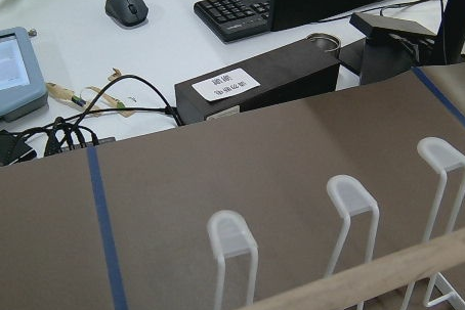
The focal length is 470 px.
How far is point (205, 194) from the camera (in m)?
0.45
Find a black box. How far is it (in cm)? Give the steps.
Pixel: (296, 71)
Edge pixels: (176, 98), (337, 60)
Size in pixels = √((337 - 176)² + (98 - 60)²) = 165 px
Physical size ≈ 23.6 cm
Distance = focal length · physical size / size in pixels = 470 · 23.6 / 165 = 67.2 cm
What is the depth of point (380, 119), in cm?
52.9
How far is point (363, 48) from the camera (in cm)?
81.2
